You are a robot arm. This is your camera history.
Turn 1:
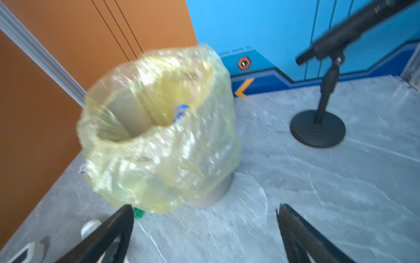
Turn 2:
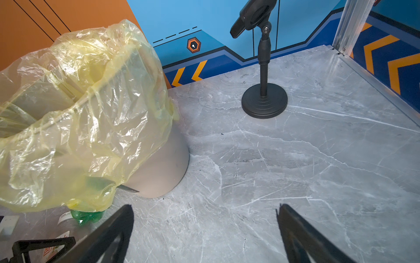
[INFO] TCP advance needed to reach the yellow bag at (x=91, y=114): 6.7 centimetres
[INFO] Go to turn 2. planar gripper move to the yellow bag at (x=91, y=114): left: 10.4 centimetres / up: 3.6 centimetres
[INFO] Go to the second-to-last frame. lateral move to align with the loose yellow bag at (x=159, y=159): left: 4.5 centimetres
